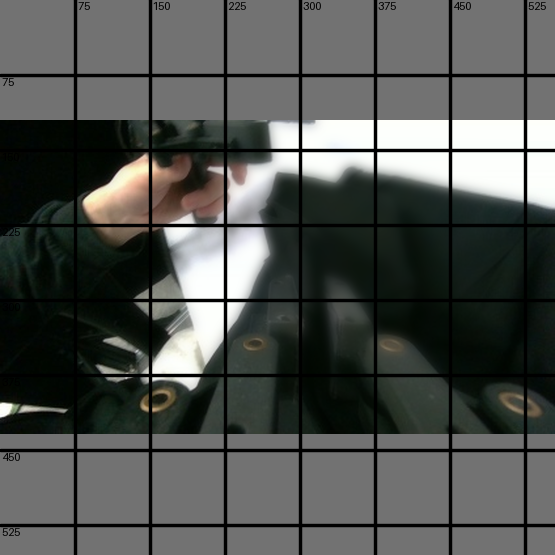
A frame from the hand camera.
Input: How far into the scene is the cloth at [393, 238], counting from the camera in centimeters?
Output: approx. 16.9 centimeters
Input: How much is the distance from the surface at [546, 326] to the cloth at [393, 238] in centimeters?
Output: approx. 8.0 centimeters
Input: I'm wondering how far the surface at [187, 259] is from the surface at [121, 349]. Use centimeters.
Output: approx. 128.1 centimeters
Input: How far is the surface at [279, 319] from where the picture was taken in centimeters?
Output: approx. 8.0 centimeters
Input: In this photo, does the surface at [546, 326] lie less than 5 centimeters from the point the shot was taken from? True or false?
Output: false
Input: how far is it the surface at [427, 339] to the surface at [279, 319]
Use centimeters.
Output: approx. 9.0 centimeters
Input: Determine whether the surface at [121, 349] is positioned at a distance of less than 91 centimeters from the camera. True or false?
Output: false
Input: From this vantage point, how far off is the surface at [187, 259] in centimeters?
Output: approx. 31.8 centimeters
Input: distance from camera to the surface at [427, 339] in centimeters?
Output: approx. 13.3 centimeters
